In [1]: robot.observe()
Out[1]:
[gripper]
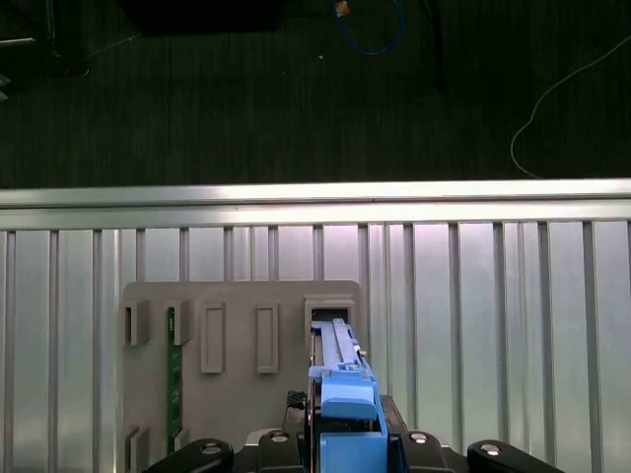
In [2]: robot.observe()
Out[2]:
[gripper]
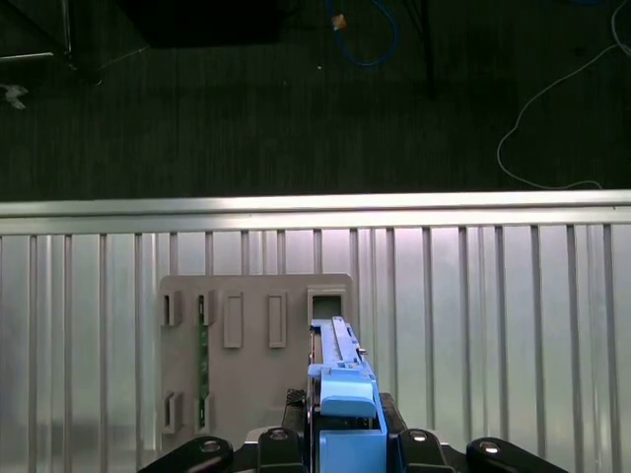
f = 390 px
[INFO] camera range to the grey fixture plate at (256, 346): 412 mm
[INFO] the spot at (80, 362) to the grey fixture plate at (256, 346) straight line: 199 mm
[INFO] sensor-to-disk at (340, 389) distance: 122 mm
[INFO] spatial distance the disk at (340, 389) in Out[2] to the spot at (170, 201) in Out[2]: 361 mm
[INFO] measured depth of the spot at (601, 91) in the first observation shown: 1178 mm
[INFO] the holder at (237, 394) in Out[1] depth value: 328 mm
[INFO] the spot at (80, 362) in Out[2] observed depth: 426 mm
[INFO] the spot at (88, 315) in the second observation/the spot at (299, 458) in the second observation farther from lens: the spot at (88, 315) in the second observation
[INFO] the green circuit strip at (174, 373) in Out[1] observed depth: 319 mm
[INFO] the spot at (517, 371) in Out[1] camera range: 340 mm
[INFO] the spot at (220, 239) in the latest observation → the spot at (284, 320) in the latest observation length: 113 mm
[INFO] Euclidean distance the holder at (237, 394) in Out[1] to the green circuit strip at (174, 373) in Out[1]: 55 mm
